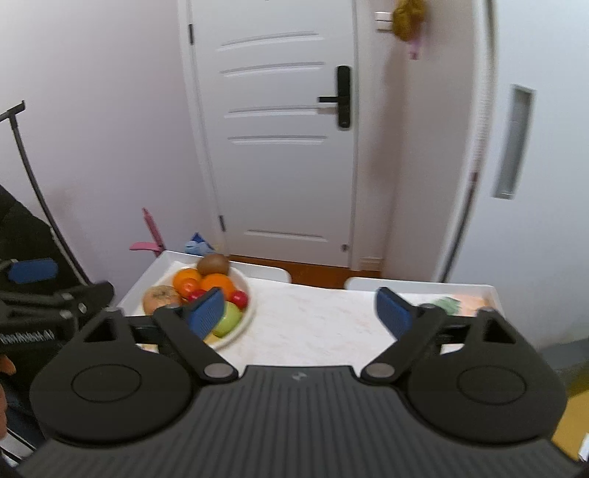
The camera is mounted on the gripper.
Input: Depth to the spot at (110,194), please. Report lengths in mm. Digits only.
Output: 832
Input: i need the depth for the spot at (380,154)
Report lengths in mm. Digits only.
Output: 1179
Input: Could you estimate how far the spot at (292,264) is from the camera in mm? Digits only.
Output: 1683
